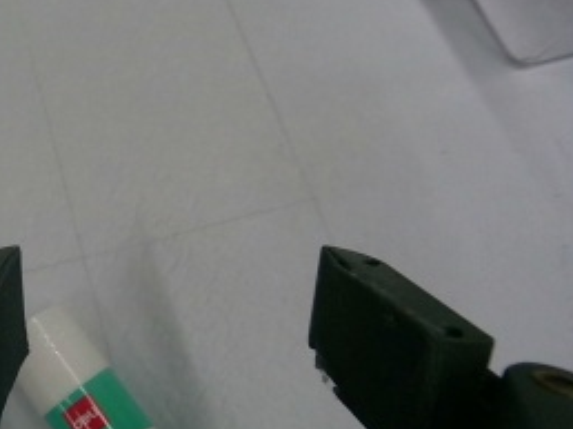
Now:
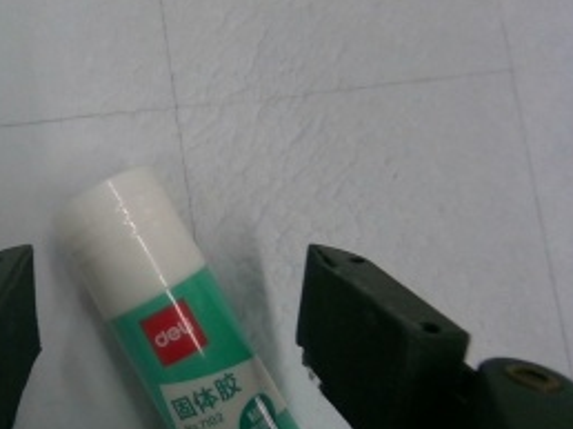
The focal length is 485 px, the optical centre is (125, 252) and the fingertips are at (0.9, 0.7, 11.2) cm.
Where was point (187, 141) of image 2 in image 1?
[94, 279]
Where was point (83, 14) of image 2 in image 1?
[12, 203]
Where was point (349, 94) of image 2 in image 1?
[205, 230]
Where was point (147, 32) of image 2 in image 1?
[58, 208]
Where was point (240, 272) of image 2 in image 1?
[144, 369]
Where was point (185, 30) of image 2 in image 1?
[84, 203]
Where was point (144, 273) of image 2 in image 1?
[63, 377]
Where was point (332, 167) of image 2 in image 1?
[200, 283]
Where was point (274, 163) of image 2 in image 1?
[158, 286]
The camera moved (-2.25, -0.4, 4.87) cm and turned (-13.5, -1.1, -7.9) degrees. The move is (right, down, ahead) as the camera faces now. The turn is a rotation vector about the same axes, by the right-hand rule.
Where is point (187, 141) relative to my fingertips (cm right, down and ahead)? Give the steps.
In image 1: (94, 279)
Lens distortion: small
Corrected for the turn = (94, 279) rotated by (13.5, 1.1, 7.9) degrees = (107, 160)
Shift in x = 107 − 187 = -80 px
Pixels from centre = 107 − 125 = -18 px
Depth = (focal length × move right − pixels from centre × move ahead) / shift = (485 × (-2.25) − (-18) × 4.87) / (-80) = (-1091.25 − (-87.66)) / (-80) = -1003.59 / (-80) = 12.5 cm
Right of the camera = (x − centre x) × depth / focal length = (187 − 125) × 12.5 / 485 = 1.6 cm
Down from the camera = (y − centre y) × depth / focal length = (141 − 252) × 12.5 / 485 = -2.9 cm
Offset = (right, down, depth) − fingertips = (1.6, -2.9, 12.5) − (0.9, 0.7, 11.2) = (0.7, -3.6, 1.3) cm
If I closed now, would that point be between the fingertips? no
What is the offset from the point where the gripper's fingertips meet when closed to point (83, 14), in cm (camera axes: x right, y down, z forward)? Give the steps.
In image 1: (12, 203)
Lens distortion: small
Corrected for the turn = (12, 203) rotated by (13.5, 1.1, 7.9) degrees = (32, 68)
Shift in y = 68 − 14 = 54 px
Pixels from centre = 68 − 252 = -184 px
Depth = (focal length × move down − pixels from centre × move ahead) / shift = (485 × (-0.4) − (-184) × 4.87) / 54 = (-194 − (-896.08)) / 54 = 702.08 / 54 = 13.0 cm
Right of the camera = (x − centre x) × depth / focal length = (83 − 125) × 13.0 / 485 = -1.1 cm
Down from the camera = (y − centre y) × depth / focal length = (14 − 252) × 13.0 / 485 = -6.4 cm
Offset = (right, down, depth) − fingertips = (-1.1, -6.4, 13.0) − (0.9, 0.7, 11.2) = (-2.0, -7.1, 1.8) cm
If I closed now, would that point be between the fingertips? no
